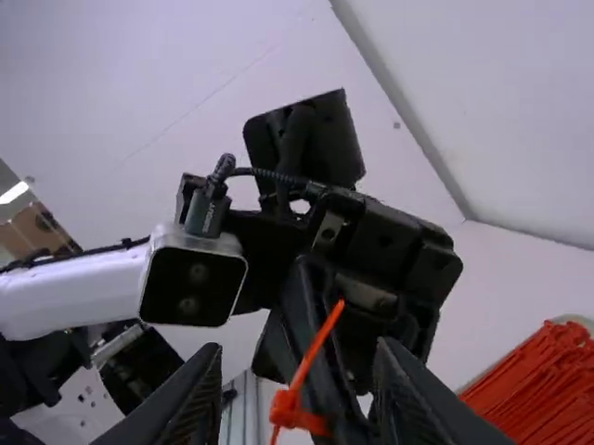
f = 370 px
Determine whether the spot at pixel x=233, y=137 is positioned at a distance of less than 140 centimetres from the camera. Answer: Yes.
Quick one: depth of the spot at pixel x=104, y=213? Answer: 79.8 centimetres from the camera.
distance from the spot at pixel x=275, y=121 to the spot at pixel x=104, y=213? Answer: I get 71.0 centimetres.
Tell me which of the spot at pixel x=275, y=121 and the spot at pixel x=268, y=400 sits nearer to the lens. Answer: The spot at pixel x=275, y=121 is closer.
